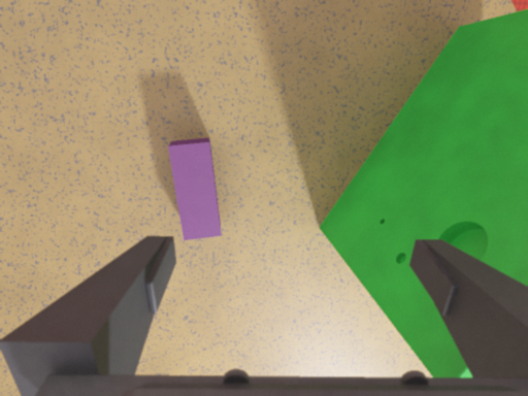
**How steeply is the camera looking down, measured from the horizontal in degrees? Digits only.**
70

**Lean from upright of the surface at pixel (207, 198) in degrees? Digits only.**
90

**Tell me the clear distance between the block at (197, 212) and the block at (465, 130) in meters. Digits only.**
0.089

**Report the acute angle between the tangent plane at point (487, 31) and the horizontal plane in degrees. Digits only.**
90

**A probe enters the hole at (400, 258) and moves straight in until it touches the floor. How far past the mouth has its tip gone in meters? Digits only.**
0.004

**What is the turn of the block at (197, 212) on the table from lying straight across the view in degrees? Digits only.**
86

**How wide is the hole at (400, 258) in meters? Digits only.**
0.007

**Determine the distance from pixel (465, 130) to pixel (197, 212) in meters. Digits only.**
0.189

